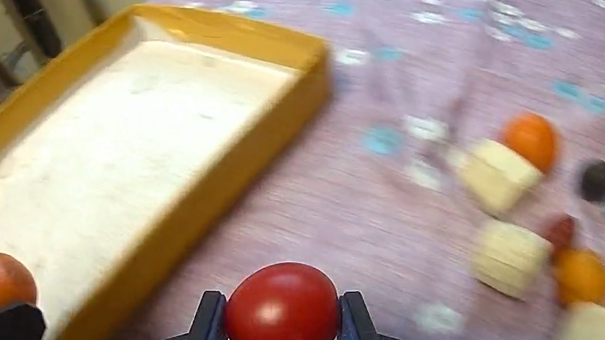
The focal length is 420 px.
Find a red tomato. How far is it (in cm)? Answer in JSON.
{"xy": [282, 316], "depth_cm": 10.3}
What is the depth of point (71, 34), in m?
1.683
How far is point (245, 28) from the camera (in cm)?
30.2
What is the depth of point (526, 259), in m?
0.151
